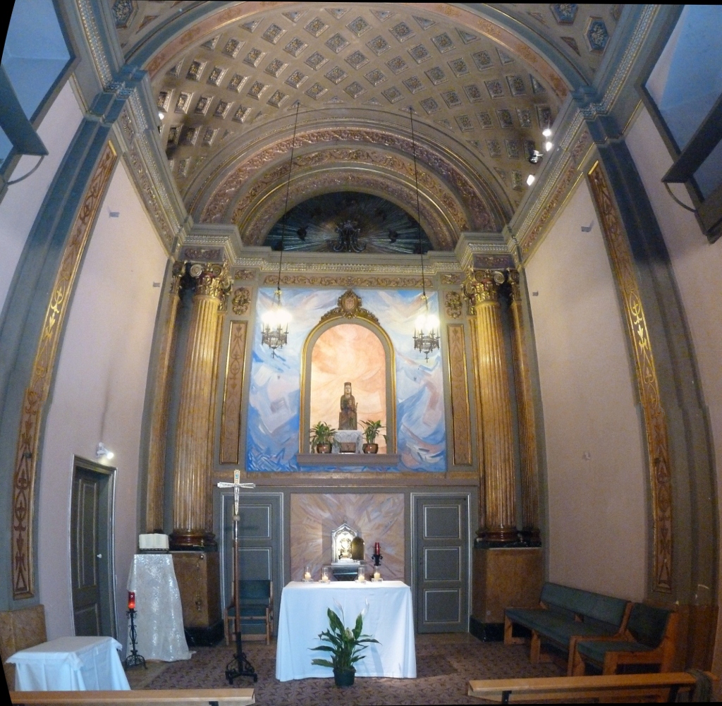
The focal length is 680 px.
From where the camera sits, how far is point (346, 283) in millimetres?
11883

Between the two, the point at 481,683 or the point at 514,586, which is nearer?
the point at 481,683

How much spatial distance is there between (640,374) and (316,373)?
5.81m

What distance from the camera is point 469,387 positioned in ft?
36.7

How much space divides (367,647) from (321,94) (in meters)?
8.06

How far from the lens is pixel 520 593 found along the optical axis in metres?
9.79

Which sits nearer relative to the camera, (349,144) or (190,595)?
(190,595)

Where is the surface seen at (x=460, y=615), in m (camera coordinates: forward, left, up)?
(10.39, -1.52, -3.99)

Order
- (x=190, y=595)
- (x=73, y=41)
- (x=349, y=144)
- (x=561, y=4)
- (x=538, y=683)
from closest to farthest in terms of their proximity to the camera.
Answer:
1. (x=538, y=683)
2. (x=73, y=41)
3. (x=561, y=4)
4. (x=190, y=595)
5. (x=349, y=144)

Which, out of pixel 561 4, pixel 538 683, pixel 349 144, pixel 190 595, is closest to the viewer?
pixel 538 683

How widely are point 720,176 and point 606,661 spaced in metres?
4.40

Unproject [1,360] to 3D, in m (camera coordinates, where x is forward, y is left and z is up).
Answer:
(6.06, 3.19, -0.07)

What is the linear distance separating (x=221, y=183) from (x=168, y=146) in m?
1.23

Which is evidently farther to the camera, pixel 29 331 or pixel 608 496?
pixel 608 496

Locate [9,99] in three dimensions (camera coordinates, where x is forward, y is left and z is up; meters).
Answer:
(5.19, 2.67, 1.92)

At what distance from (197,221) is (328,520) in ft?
17.0

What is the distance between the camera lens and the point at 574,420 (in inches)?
352

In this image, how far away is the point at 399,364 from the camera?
1146cm

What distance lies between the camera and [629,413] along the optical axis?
7.46 meters

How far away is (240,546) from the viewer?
10414 millimetres

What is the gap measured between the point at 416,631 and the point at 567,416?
3.97 meters

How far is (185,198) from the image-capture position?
1086 centimetres

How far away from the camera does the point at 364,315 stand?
11727mm
